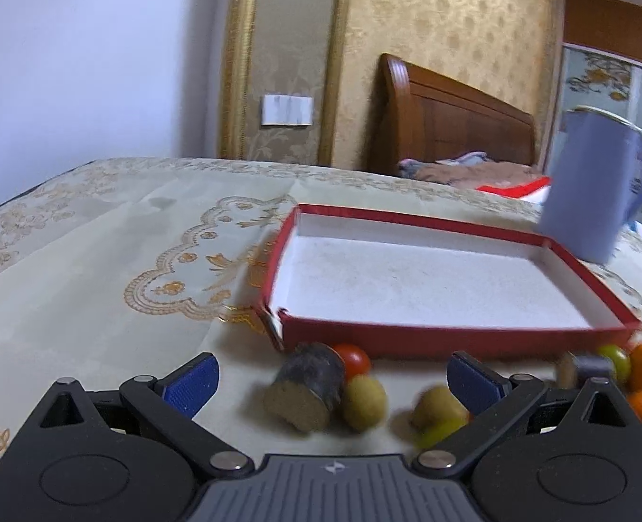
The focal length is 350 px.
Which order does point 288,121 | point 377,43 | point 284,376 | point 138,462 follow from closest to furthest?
point 138,462
point 284,376
point 288,121
point 377,43

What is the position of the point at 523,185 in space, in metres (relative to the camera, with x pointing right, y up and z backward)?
(0.940, 0.361, -1.439)

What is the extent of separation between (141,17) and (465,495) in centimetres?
103.3

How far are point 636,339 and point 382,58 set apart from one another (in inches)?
49.71

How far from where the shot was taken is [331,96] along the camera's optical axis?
3.481 feet

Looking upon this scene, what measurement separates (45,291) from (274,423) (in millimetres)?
228

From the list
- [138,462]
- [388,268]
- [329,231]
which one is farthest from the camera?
[329,231]

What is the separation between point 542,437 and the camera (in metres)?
0.057

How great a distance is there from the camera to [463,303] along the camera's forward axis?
28.8cm

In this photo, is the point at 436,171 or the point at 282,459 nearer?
the point at 282,459

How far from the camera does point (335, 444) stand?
0.520ft

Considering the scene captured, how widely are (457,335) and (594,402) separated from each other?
130 millimetres

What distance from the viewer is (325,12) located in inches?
35.93

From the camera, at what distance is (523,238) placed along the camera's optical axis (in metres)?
0.381

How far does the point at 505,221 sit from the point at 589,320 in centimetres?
28.5

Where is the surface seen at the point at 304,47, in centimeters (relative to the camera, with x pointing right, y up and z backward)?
(-5.6, 64.1, -93.0)

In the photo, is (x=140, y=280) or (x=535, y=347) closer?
(x=535, y=347)

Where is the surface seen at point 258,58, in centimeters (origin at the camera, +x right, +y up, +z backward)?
(-17.7, 55.8, -85.7)

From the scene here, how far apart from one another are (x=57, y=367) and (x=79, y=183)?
1.570 feet

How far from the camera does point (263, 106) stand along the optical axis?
933 millimetres

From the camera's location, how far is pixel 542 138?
2.635m

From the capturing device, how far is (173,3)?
27.65 inches

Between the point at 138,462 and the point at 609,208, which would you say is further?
the point at 609,208
